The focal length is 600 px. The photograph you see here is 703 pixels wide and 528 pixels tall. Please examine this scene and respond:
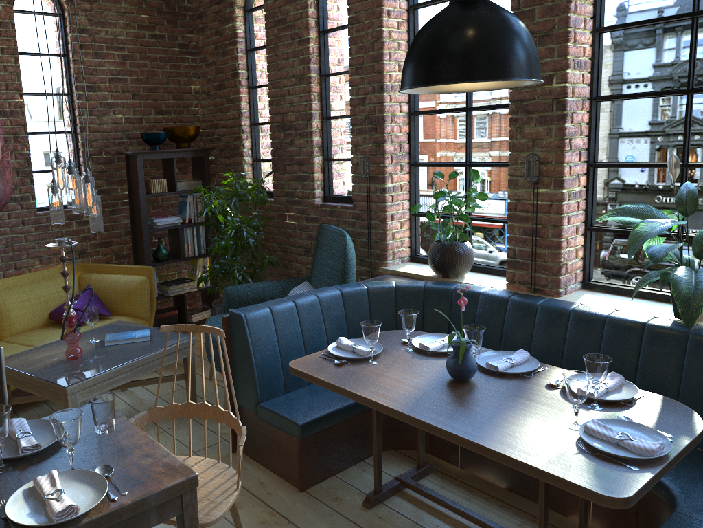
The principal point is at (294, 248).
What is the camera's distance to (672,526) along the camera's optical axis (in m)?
2.03

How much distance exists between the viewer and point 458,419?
223 cm

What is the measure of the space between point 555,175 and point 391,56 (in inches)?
54.9

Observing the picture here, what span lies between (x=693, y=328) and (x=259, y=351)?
1.99 m

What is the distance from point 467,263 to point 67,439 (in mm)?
2582

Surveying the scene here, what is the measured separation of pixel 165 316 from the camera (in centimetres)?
539

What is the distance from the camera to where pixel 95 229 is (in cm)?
363

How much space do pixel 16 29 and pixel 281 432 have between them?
3.79m

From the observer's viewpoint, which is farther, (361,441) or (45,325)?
(45,325)

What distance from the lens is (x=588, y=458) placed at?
192 cm

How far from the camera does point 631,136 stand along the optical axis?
3.07 m

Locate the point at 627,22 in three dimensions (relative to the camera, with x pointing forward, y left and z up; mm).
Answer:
(3005, -1655, 1121)

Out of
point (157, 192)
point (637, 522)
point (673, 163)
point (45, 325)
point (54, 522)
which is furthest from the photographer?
point (157, 192)

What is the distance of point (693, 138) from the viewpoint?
9.37 ft

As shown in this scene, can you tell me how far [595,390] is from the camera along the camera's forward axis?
2.26m

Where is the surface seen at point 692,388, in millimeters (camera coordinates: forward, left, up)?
(2541, -1675, -589)

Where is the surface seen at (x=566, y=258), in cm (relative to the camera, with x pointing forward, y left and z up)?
(318, -143, -5)

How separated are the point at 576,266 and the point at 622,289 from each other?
0.25m

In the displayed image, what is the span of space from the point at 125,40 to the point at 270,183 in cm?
174

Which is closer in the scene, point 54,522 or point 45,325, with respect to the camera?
point 54,522

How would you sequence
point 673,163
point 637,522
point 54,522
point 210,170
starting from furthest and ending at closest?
point 210,170, point 673,163, point 637,522, point 54,522

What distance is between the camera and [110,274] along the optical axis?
4.92m
